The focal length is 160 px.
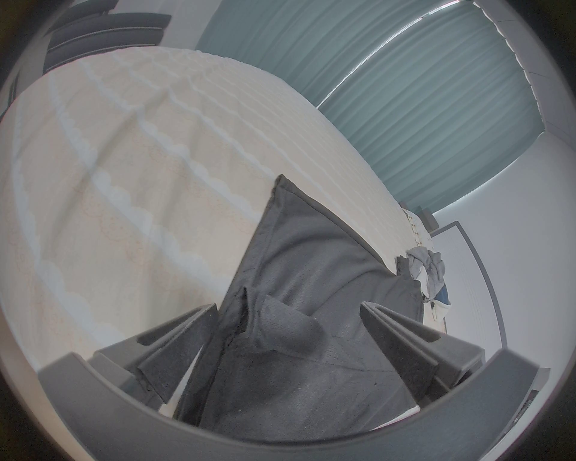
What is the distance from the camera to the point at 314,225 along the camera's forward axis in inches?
8.18

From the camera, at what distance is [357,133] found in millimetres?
1233

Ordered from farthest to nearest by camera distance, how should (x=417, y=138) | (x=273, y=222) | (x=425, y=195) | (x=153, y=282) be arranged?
(x=425, y=195), (x=417, y=138), (x=273, y=222), (x=153, y=282)

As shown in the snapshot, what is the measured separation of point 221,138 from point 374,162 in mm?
1602

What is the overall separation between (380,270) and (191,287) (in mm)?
321

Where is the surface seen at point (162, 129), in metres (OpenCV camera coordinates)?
(-0.139, -0.112, 0.125)

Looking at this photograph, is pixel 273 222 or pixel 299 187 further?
pixel 299 187

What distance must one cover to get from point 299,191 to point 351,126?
1455 millimetres

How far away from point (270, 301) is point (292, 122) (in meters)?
0.457

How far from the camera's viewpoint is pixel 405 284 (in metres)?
0.363

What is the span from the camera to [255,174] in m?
0.189

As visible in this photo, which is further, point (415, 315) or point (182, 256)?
point (415, 315)

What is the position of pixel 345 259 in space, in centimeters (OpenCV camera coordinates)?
(8.4, 4.2, 21.8)

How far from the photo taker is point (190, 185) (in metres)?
0.126

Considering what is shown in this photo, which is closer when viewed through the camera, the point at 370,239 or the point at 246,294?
the point at 246,294

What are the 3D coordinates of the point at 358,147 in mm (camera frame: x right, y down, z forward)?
(682, -796, 1312)

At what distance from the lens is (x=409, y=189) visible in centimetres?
137.0

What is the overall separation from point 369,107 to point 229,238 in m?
1.609

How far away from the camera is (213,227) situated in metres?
0.125

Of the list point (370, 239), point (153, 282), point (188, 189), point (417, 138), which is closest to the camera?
point (153, 282)

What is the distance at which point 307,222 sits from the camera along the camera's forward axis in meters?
0.201

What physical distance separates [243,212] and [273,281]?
0.073 meters

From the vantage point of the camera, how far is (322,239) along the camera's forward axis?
20.6 cm
